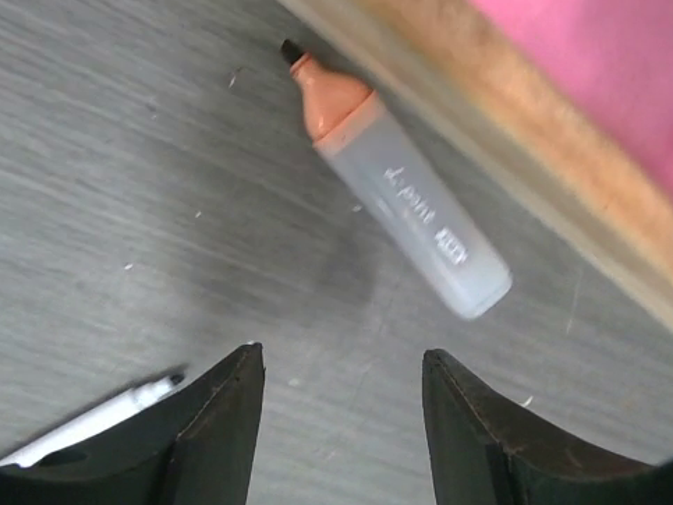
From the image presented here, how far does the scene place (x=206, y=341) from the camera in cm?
18.1

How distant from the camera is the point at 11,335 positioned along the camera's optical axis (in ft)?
0.56

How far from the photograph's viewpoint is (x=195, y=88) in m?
0.16

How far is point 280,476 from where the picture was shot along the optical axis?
19.9 centimetres

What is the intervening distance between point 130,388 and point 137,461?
12.1 centimetres

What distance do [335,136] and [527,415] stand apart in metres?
0.10

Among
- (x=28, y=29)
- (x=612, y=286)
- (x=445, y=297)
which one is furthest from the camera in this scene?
(x=612, y=286)

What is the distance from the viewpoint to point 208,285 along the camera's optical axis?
0.580 ft

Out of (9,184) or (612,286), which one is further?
(612,286)

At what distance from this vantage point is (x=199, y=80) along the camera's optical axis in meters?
0.16

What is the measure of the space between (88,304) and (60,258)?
0.053ft

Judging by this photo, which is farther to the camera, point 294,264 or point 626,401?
point 626,401

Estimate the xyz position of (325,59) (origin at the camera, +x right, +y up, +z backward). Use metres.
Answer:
(-0.003, 0.056, -0.165)

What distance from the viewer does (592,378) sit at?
0.21 meters

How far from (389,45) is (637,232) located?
3.14 inches

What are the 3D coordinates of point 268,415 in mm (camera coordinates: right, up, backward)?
(-24, -58, -192)

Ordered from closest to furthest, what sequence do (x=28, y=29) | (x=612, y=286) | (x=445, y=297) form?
(x=28, y=29), (x=445, y=297), (x=612, y=286)

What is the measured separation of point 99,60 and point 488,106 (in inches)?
4.20

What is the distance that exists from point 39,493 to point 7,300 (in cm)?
14.5

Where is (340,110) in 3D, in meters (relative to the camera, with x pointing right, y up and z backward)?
(0.001, 0.040, -0.160)

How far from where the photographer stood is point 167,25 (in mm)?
157

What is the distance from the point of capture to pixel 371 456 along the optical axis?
0.20 m
